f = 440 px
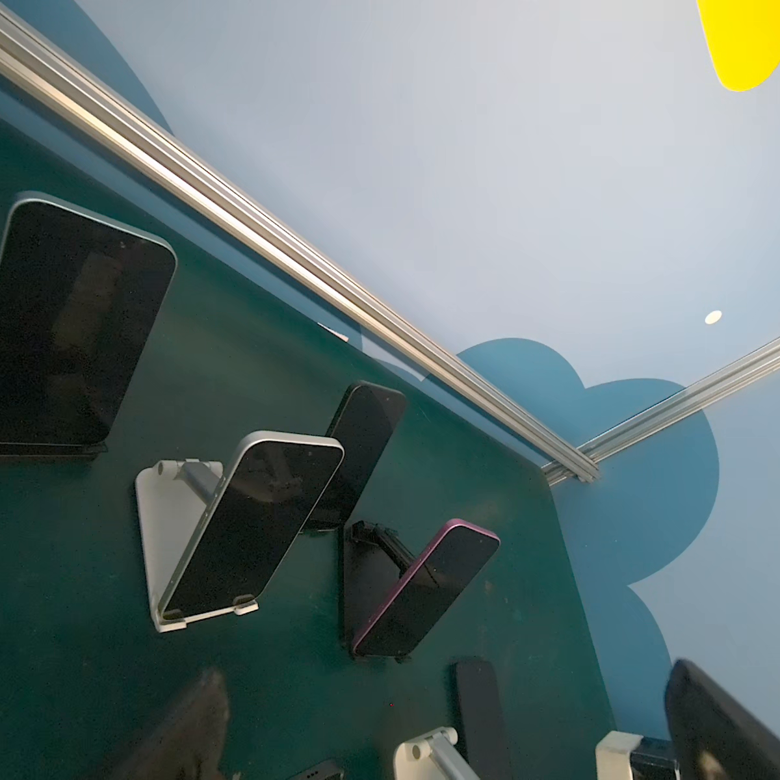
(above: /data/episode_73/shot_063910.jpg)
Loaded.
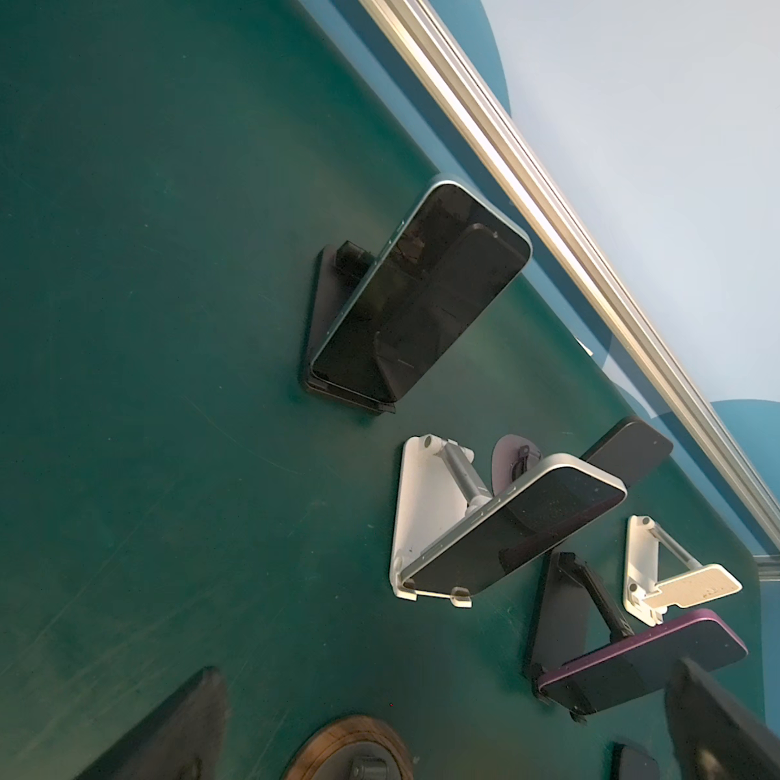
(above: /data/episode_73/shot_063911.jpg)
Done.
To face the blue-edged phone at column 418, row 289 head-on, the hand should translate 1.4 cm to the left and 4.3 cm up.
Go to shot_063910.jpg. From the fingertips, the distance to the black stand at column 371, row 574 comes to 36.2 cm.
